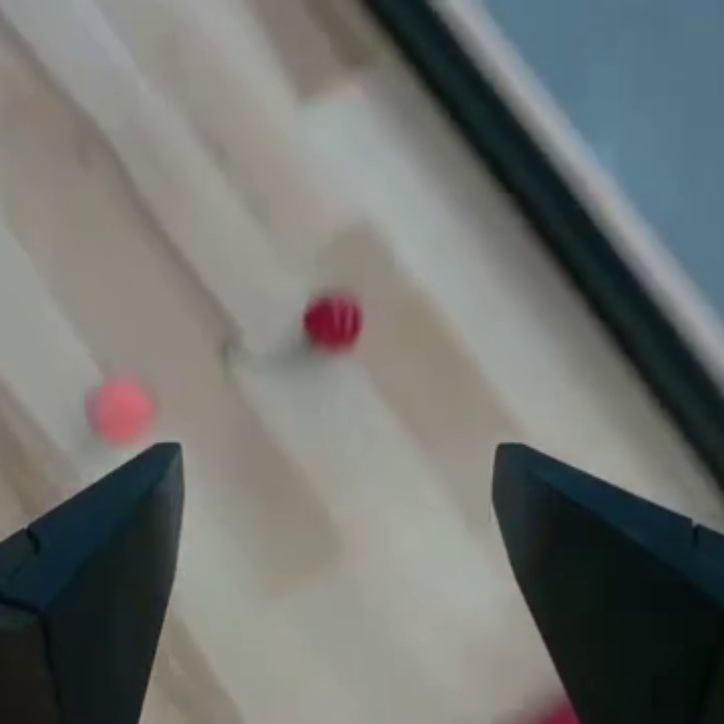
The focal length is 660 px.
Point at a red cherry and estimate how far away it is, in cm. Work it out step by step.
Pixel: (334, 314)
Edges: (304, 323), (363, 323)
Apparent span = 363 − 304 = 59 px
Actual span ≈ 2.4 cm
Distance = focal length × actual span ÷ apparent span = 660 × 2.4 ÷ 59 = 26.8 cm
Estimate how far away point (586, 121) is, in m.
1.15
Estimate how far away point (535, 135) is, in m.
0.28
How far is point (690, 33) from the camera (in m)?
1.17
